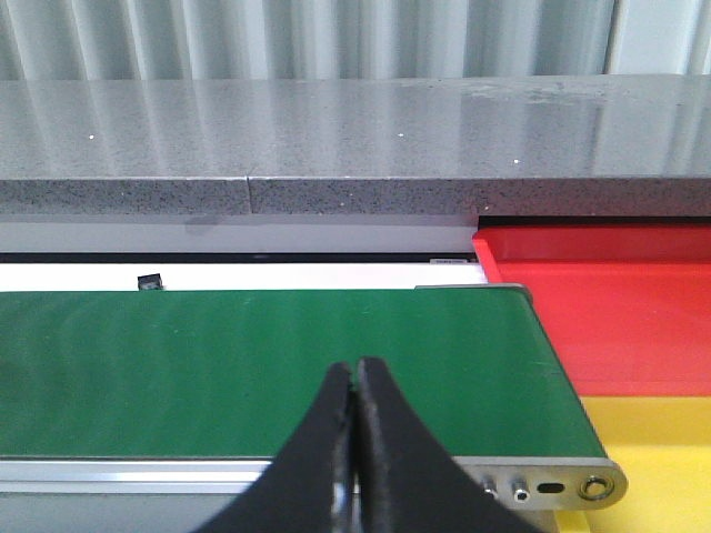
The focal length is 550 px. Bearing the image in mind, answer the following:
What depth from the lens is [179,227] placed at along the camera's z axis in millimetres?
565

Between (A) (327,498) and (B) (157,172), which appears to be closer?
(A) (327,498)

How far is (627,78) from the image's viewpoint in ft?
3.001

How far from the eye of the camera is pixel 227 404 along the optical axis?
279mm

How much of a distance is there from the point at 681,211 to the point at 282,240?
1.240 feet

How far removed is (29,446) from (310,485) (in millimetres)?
244

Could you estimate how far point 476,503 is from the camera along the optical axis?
65 mm

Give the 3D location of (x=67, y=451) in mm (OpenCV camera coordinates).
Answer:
(-131, 91, 254)

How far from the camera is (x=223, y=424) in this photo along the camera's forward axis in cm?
26.6

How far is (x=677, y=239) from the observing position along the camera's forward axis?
520mm

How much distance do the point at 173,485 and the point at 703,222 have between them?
0.507m

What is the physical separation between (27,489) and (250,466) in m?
0.106

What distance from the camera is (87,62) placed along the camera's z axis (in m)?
0.966

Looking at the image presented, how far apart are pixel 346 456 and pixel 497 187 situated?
17.88 inches

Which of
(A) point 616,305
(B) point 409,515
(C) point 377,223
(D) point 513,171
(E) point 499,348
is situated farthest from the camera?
(C) point 377,223

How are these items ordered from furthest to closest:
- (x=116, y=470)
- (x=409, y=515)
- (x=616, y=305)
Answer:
(x=616, y=305), (x=116, y=470), (x=409, y=515)

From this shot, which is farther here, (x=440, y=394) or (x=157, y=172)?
(x=157, y=172)

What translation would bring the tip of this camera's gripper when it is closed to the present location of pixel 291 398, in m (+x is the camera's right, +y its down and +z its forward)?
(-0.034, 0.042, 0.165)

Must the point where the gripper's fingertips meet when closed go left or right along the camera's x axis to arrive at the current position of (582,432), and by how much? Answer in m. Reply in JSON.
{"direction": "right", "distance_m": 0.104}

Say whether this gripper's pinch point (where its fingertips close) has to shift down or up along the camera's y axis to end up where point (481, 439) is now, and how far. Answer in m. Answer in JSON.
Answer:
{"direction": "down", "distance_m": 0.054}

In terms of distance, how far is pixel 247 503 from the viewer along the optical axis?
0.218ft

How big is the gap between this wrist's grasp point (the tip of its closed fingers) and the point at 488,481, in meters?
0.152

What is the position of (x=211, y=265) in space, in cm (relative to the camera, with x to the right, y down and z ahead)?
(-14.5, 1.3, 56.7)

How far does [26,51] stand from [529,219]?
0.912 m

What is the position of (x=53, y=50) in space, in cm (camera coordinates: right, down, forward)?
(-52.9, -36.1, 98.1)

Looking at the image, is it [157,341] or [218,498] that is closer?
[218,498]

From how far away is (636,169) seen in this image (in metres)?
0.507
